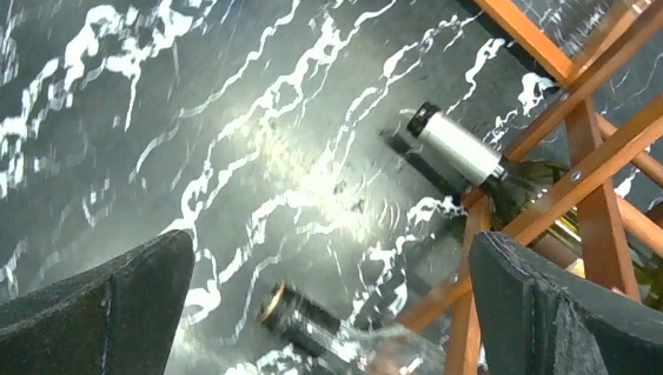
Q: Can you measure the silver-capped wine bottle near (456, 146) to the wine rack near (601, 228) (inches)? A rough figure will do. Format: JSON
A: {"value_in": 5}
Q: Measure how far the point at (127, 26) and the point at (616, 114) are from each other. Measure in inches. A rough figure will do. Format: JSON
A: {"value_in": 17}
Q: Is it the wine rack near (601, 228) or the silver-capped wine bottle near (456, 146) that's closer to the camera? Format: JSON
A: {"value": "wine rack"}
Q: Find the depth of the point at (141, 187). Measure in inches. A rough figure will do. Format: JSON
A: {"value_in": 15}
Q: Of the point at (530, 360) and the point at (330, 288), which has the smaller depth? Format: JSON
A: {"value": "point at (530, 360)"}
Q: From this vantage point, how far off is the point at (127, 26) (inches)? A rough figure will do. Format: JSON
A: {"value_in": 15}
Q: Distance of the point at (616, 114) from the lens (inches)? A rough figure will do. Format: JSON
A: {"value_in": 18}
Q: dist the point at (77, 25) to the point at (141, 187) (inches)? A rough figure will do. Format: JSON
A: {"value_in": 5}
